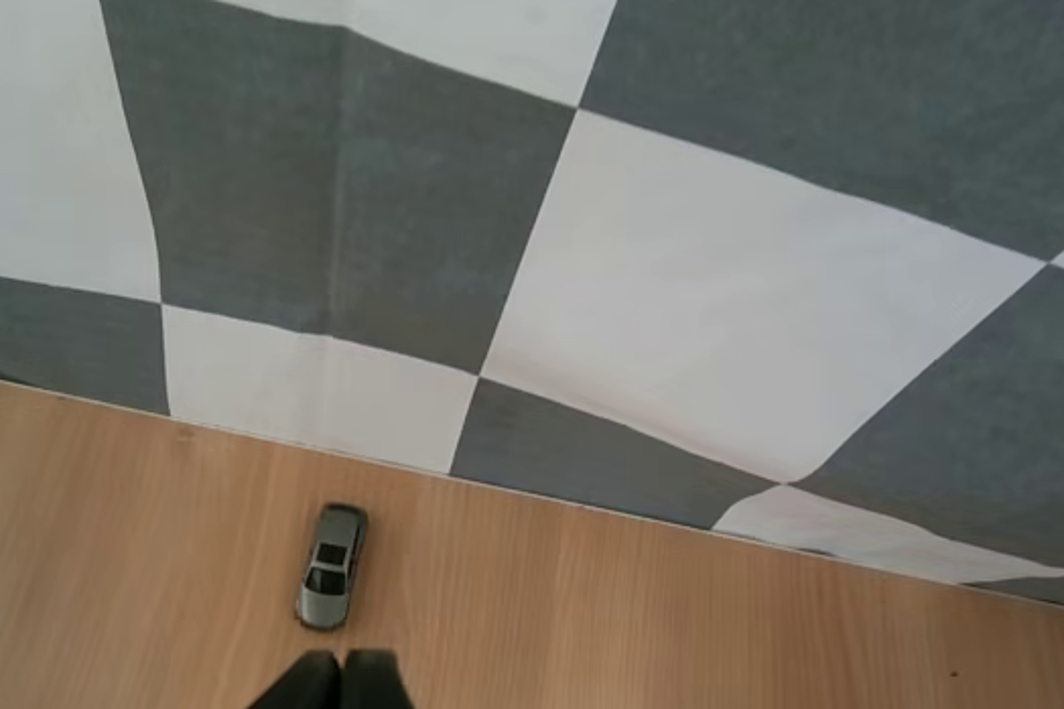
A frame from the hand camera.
Input: Estimate the actual length of the car. Report lengths in mm.
Output: 63 mm.
Input: the car how wide
Report lengths in mm.
Output: Close to 24 mm.
